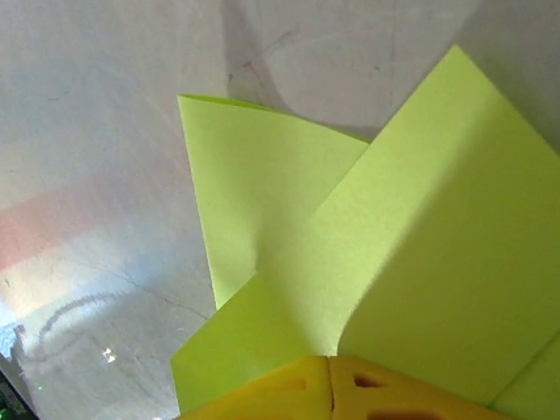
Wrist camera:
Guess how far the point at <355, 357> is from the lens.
approx. 8.7 centimeters
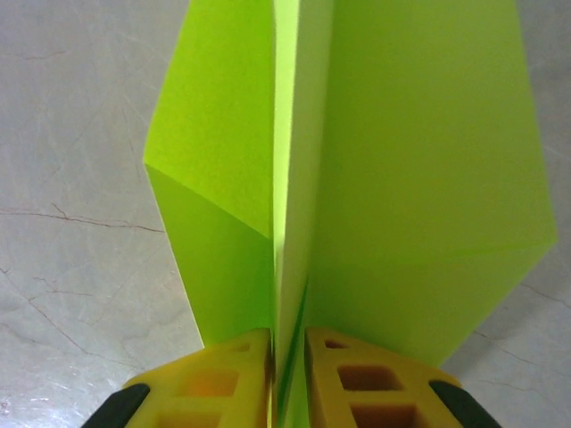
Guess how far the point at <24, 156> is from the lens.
approx. 12.2 centimeters
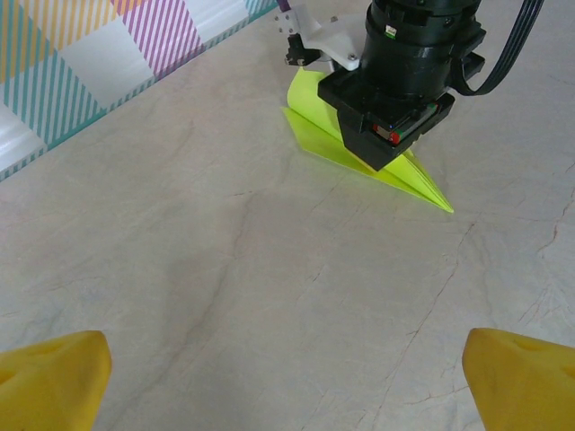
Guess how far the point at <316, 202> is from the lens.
approx. 31.3 centimeters
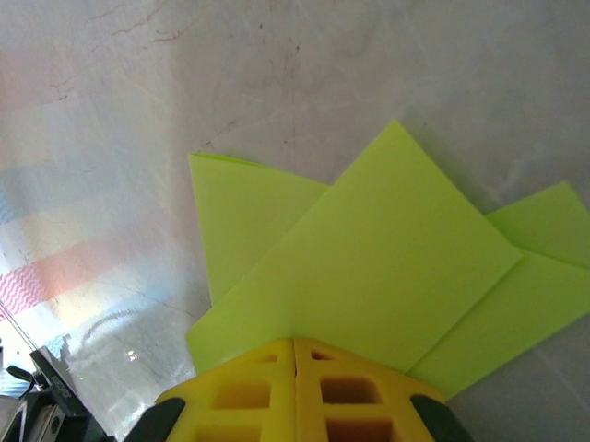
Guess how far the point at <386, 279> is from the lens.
approx. 6.6 centimeters
